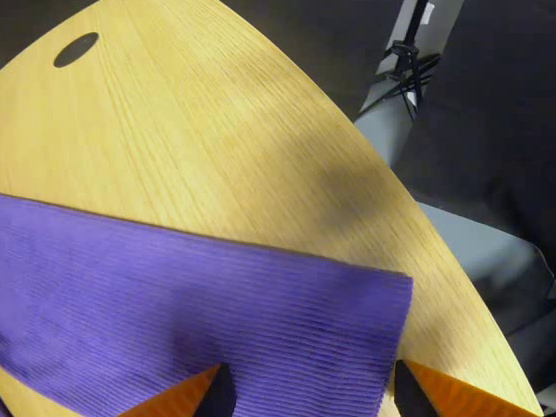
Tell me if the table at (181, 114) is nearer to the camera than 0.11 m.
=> no
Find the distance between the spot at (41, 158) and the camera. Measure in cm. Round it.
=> 19 cm
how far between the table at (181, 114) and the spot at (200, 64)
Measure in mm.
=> 48 mm
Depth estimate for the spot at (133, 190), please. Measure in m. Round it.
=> 0.17 m
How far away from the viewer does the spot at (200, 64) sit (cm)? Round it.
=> 19 cm
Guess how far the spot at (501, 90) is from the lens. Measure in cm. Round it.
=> 46 cm
